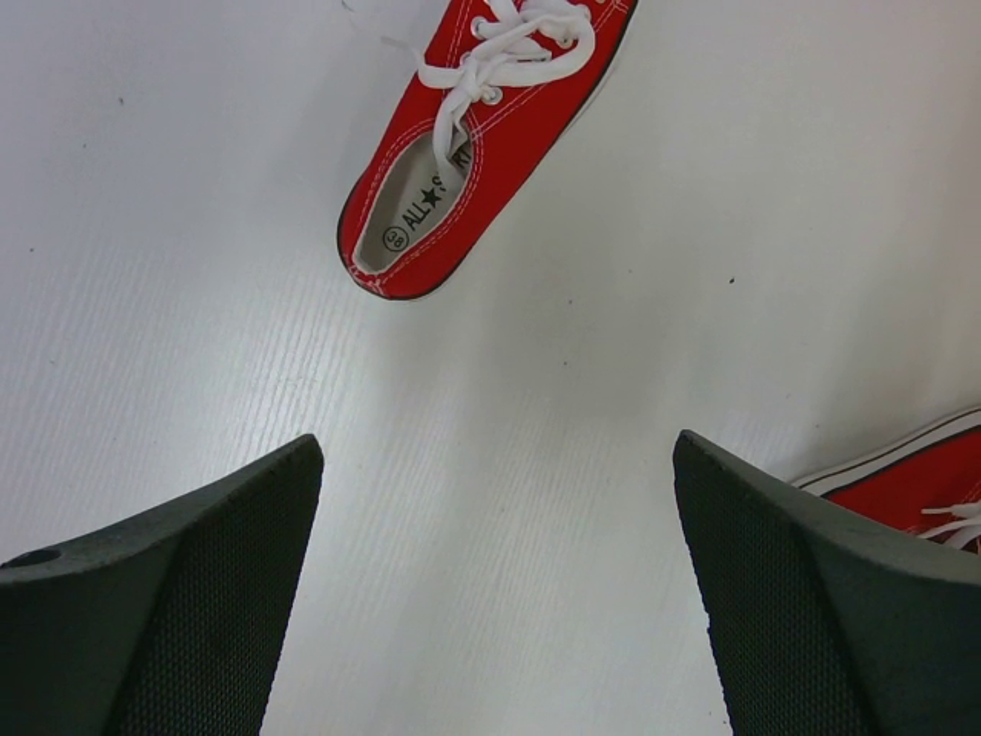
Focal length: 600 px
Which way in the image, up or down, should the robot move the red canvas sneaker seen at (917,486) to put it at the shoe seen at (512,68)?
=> up
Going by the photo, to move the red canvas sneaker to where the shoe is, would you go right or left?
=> left
